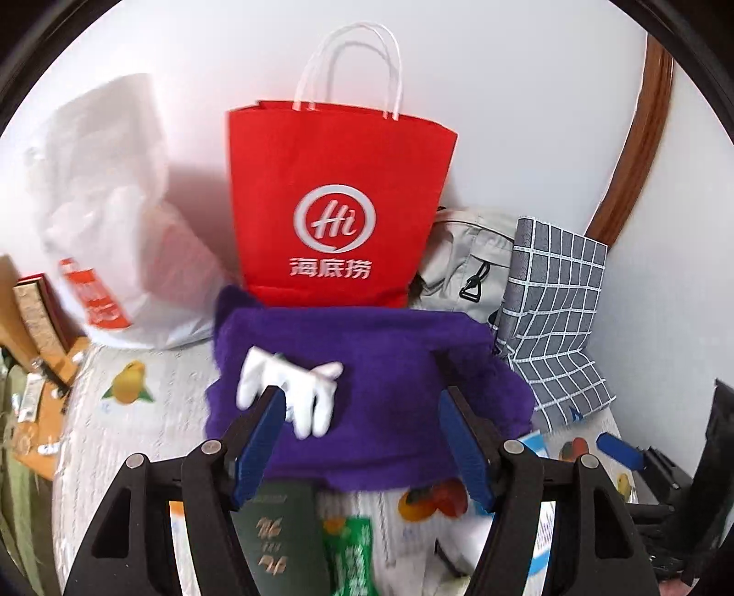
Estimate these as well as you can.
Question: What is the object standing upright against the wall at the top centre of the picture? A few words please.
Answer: red paper shopping bag

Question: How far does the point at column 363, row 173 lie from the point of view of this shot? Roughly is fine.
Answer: 25 cm.

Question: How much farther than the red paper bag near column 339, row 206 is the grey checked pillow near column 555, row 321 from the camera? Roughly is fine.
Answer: 10 cm.

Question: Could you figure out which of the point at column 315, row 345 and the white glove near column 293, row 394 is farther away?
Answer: The point at column 315, row 345.

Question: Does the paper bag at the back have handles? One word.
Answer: Yes

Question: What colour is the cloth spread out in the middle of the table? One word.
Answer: Purple

